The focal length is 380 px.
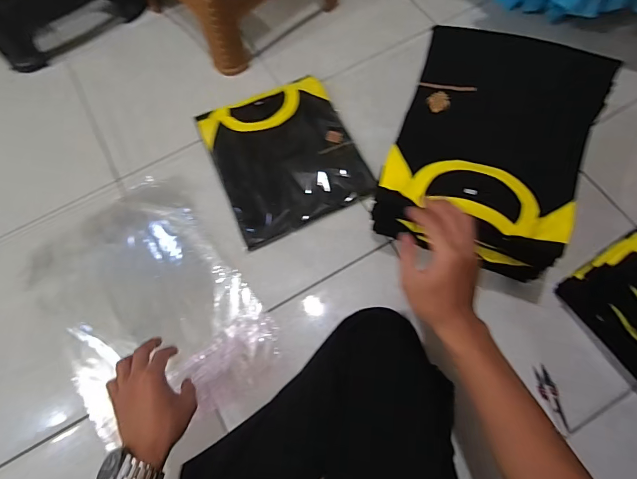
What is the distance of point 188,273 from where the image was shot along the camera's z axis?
0.692 meters

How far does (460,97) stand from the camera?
0.586 metres

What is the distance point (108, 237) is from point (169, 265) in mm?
140

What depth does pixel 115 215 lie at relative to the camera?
74.0 centimetres

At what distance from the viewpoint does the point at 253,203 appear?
28.61 inches

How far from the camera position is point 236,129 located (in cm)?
78.2

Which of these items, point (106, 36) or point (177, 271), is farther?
point (106, 36)

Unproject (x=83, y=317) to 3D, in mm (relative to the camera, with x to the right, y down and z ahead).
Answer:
(-416, 138, 670)

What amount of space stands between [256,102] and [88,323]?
0.535m

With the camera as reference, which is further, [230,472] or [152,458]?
[230,472]

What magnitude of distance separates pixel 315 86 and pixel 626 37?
0.695 meters

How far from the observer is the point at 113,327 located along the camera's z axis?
66.5 centimetres

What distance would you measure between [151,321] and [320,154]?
44.0cm

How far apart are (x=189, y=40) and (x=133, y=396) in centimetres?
79.5

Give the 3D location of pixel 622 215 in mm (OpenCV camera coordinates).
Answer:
(546, -42, 680)

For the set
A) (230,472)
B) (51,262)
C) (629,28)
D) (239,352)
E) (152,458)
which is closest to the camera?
(152,458)

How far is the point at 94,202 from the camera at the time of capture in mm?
755

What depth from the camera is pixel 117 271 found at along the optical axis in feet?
2.293

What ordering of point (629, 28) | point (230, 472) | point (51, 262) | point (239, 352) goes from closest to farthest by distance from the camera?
point (230, 472) < point (239, 352) < point (51, 262) < point (629, 28)

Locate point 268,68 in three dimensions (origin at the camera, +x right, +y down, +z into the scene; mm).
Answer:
(-116, -392, 872)

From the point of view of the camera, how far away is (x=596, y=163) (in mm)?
798

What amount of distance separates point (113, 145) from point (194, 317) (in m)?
0.424
